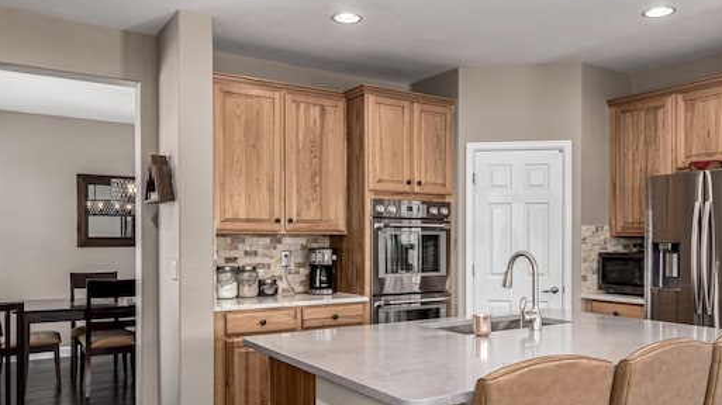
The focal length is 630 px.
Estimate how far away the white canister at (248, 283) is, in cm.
451.2
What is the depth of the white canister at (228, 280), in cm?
443.4
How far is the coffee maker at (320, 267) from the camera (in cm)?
478.9
